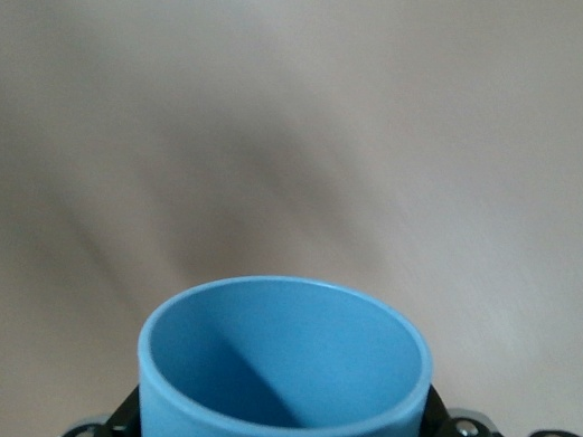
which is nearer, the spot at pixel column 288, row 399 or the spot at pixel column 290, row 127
The spot at pixel column 288, row 399 is nearer.
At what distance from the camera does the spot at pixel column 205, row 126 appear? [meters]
Estimated at 0.320 m.
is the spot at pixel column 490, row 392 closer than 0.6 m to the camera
Yep
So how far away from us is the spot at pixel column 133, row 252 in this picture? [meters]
Roughly 0.337 m.
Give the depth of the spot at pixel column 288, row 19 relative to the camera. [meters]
I'd say 0.303 m.
